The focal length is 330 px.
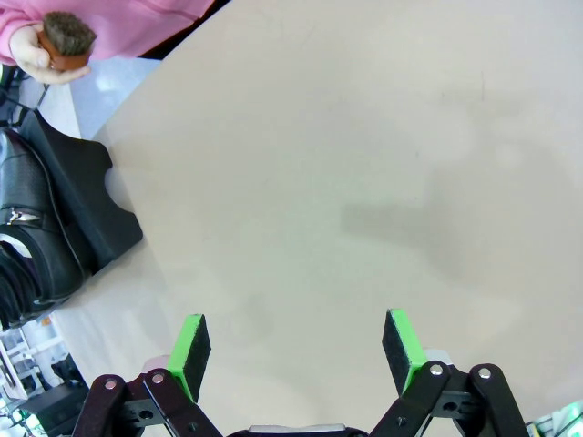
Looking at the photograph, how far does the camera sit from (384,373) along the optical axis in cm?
32.6

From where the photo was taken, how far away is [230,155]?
353 millimetres

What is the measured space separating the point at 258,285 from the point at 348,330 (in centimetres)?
11.2

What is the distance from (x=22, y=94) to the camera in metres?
2.172

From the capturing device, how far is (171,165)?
1.276 ft

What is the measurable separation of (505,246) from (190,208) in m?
0.344

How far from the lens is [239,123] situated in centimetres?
34.2

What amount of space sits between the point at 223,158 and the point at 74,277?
0.806 ft

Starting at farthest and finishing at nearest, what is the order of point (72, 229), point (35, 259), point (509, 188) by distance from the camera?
point (72, 229)
point (35, 259)
point (509, 188)

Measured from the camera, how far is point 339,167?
30.8cm

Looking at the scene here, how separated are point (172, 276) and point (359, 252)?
25.2cm

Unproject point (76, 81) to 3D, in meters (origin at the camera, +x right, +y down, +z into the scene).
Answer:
(-1.495, -1.006, 1.794)

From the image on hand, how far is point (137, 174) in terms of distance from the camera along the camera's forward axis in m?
0.418

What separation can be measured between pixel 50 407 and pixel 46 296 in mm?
2408

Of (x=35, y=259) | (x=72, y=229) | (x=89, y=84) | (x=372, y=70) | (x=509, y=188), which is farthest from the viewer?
(x=89, y=84)

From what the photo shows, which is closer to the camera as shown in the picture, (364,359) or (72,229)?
(364,359)

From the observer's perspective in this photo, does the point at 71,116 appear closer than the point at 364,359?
No

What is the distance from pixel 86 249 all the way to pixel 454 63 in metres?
0.468

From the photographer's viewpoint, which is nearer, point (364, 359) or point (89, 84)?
point (364, 359)

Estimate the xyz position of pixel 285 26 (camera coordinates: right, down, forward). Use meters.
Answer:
(-0.006, -0.207, 0.301)

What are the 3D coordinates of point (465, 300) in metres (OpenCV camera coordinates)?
(0.165, 0.071, 0.281)

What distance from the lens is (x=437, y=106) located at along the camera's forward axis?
0.856 feet

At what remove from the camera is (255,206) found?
0.351m
